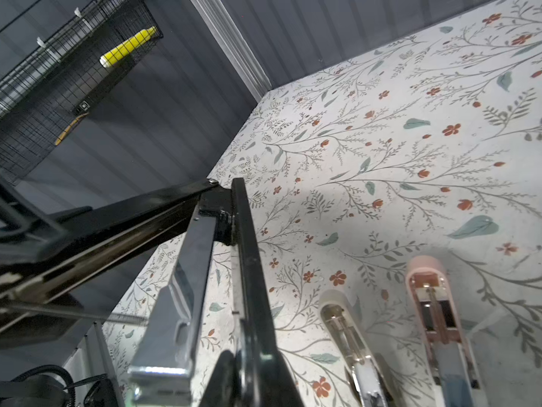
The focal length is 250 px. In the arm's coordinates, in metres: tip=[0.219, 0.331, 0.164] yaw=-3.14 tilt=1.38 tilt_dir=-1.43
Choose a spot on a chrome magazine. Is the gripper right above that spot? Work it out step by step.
Chrome magazine: at (178, 297)
Spot straight below the gripper: (249, 364)
Gap right in the picture ≈ -0.006 m
Gap up in the picture ≈ 0.011 m
Picture right, in the arm's axes = (cos(yaw), sin(yaw)) = (cos(-3.14), sin(-3.14)) = (-1.000, -0.002)
Picture up, in the arm's axes = (-sin(yaw), cos(yaw)) = (0.002, -1.000)
Move = gap right * picture right + gap up * picture up = -0.006 * (-1.000, -0.002) + 0.011 * (0.002, -1.000) = (0.006, -0.011) m
New position = tip + move = (0.219, 0.331) + (0.006, -0.011) = (0.225, 0.320) m
Distance to move = sqrt(0.006^2 + (-0.011)^2) = 0.013 m
Lined up (within 0.02 m)? 0.013 < 0.02, so yes
